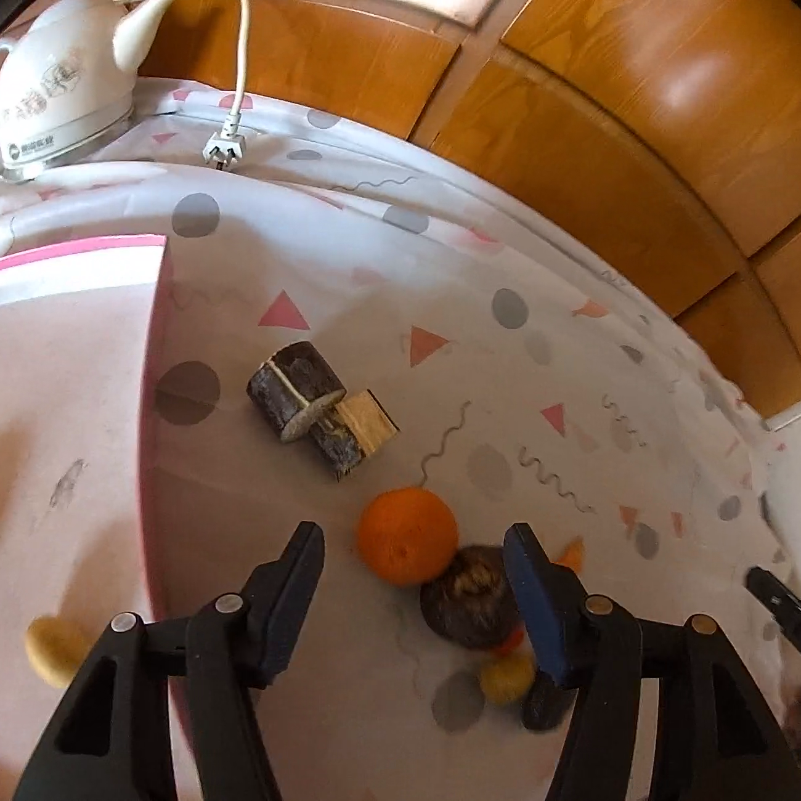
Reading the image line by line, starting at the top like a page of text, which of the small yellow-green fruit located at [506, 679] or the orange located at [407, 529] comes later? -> The small yellow-green fruit.
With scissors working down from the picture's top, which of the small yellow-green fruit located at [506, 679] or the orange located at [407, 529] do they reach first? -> The orange.
